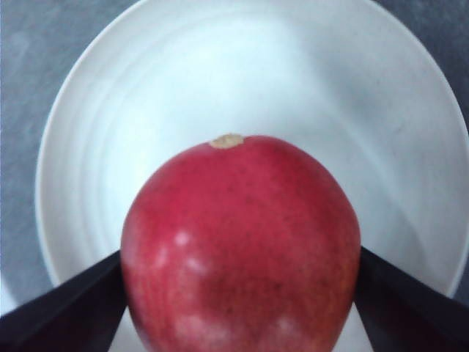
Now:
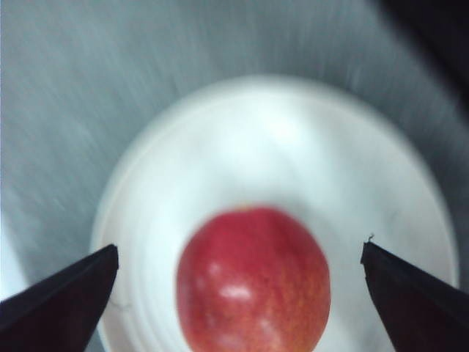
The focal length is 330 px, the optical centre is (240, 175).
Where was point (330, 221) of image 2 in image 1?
[323, 145]
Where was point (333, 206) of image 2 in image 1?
[328, 126]
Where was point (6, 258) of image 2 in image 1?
out of view
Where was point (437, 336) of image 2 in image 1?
on the gripper
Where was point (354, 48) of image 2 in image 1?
out of view
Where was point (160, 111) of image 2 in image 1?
[112, 8]
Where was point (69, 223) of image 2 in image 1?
[13, 151]
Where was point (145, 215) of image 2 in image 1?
[101, 141]
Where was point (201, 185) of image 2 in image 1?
[167, 103]
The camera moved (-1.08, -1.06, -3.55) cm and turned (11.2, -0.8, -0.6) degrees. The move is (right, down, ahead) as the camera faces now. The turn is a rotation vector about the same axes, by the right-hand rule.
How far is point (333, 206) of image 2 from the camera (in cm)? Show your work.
In image 1: (328, 126)
Lens distortion: small
With the camera's turn undone = (328, 126) rotated by (-11.2, 0.8, 0.6) degrees = (332, 192)
Parallax in y = 192 − 206 = -14 px
Pixels from centre = 192 − 175 = 17 px
Depth = (focal length × move down − pixels from centre × move ahead) / parallax = (330 × (-1.06) − 17 × (-3.55)) / (-14) = (-349.8 − (-60.35)) / (-14) = -289.45 / (-14) = 20.7 cm
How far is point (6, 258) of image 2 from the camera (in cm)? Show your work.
In image 1: out of view, so can't triangulate
Estimated depth ≈ 22.8 cm
